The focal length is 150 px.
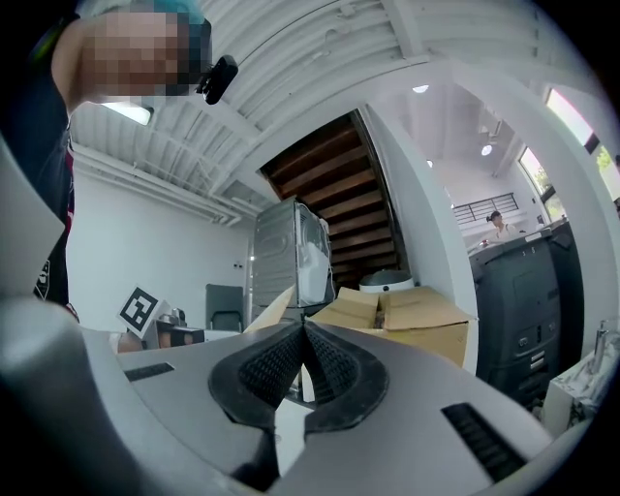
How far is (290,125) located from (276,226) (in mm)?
938

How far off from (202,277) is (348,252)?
2285 millimetres

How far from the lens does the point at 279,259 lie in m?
1.034

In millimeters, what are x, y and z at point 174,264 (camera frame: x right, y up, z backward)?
(-1878, -243, -1606)

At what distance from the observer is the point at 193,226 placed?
1.938 metres

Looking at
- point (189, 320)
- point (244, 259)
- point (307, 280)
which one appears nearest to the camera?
point (307, 280)

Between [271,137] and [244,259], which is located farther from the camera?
[244,259]

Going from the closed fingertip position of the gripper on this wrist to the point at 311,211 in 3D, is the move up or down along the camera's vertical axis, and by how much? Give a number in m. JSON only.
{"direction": "up", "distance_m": 0.369}

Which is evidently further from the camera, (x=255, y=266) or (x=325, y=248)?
(x=325, y=248)

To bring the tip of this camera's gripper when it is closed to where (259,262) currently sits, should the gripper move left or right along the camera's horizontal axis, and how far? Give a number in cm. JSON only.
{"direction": "left", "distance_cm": 40.4}

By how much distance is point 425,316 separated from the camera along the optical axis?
360mm

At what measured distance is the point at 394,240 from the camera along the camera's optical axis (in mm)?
1824

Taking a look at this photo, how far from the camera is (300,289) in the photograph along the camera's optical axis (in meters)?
0.912

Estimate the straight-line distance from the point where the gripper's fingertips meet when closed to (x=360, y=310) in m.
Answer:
0.787

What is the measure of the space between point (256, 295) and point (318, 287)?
1.628 feet

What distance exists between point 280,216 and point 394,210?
1697 mm

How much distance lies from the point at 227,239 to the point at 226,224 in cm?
27.8

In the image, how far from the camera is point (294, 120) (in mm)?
1051

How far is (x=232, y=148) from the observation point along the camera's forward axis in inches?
55.94

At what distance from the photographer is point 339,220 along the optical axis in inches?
79.21

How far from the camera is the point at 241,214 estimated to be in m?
2.273

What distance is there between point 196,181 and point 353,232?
249.6 cm

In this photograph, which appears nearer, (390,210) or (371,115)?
(371,115)

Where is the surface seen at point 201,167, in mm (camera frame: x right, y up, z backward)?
(-1400, 1036, -1490)

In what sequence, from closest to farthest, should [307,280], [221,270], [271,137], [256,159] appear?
[307,280] → [271,137] → [256,159] → [221,270]

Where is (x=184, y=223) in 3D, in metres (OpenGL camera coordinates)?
(-1.919, 0.372, -1.829)

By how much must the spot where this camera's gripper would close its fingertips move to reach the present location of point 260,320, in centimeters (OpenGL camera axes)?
(-7.4, -6.5, -11.1)
